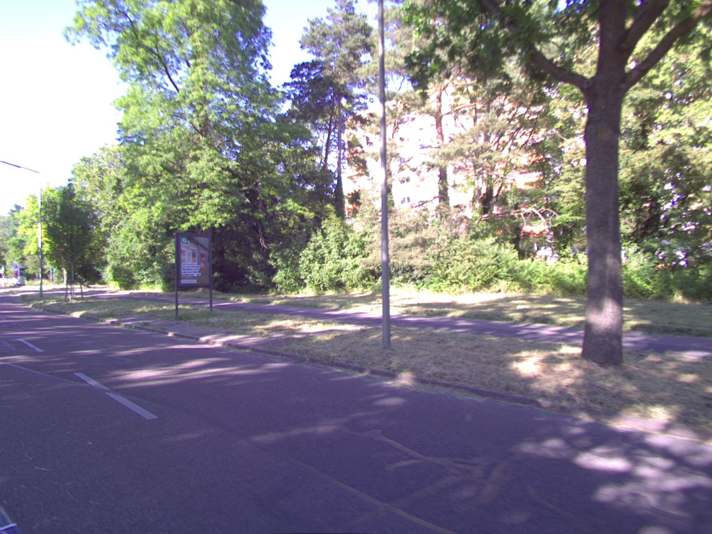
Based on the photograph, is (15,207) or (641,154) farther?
(15,207)

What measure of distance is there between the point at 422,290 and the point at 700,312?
1137cm

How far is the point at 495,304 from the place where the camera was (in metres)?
17.2

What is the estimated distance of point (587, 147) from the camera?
659 cm

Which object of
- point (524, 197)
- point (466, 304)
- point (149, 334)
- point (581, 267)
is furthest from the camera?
point (524, 197)

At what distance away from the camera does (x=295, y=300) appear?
22.3 m

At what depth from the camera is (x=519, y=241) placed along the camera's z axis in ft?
88.7

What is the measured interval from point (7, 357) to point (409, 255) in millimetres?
16714

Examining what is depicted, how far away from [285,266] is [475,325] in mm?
17637

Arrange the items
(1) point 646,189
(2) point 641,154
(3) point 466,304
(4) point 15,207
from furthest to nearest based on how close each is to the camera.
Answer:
(4) point 15,207 → (1) point 646,189 → (2) point 641,154 → (3) point 466,304

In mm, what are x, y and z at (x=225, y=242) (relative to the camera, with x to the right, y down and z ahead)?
(-8327, -1485, 27714)

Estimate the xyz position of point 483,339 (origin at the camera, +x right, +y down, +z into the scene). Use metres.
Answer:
(2.63, 1.46, 9.45)

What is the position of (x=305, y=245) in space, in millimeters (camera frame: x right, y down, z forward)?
(-3211, -1289, 27706)

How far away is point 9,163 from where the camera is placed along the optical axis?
2738 centimetres

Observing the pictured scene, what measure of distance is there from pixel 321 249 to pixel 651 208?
16661mm

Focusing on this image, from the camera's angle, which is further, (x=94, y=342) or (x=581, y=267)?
(x=581, y=267)

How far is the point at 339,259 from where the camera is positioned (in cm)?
2689

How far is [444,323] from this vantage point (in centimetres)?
1295

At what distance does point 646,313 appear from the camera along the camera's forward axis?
44.5 ft

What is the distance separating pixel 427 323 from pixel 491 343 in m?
4.36

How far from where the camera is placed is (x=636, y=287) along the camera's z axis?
20456 mm

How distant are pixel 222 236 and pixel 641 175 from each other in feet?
72.3

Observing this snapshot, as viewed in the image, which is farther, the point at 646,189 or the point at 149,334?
the point at 646,189
